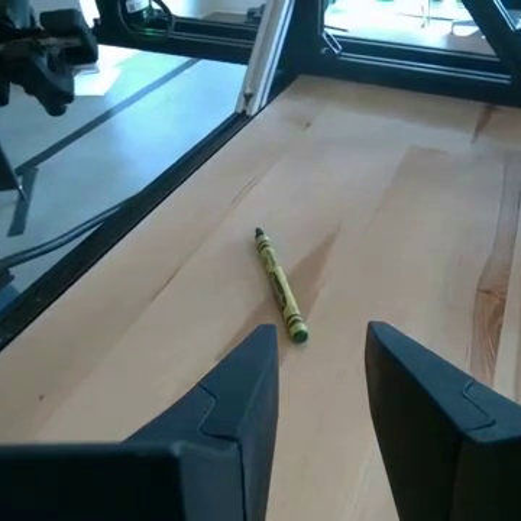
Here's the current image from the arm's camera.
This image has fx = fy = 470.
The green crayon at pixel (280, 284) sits 15 centimetres from the gripper's fingertips.
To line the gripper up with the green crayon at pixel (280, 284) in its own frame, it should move 1 centimetre left and 5 centimetres down.
